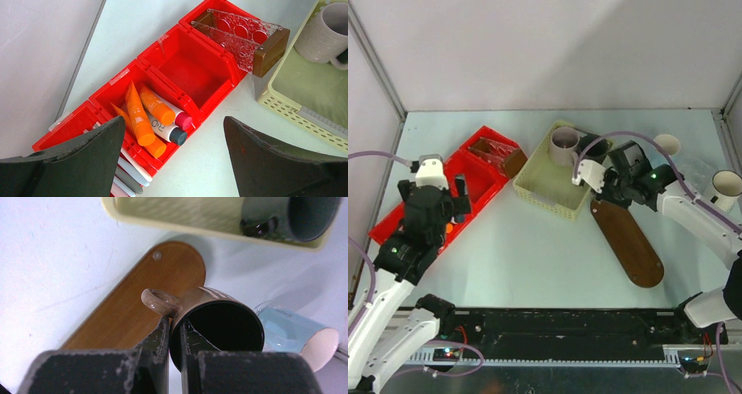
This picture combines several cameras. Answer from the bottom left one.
With the surface at column 35, row 247 as zero, what's the depth of the surface at column 331, row 291 (mm)? No need to be exact. Spell it out. two hundred eight millimetres
Guess how far the dark wooden tray at pixel column 131, row 307 is from the lens. In mm, please. No need to be exact. Spell it out. two hundred forty-six millimetres
How long would a straight line from the dark wooden tray at pixel column 131, row 307 to the dark green mug at pixel column 295, row 215 be (mm)? No need to be exact. Spell it out. two hundred seventy-two millimetres
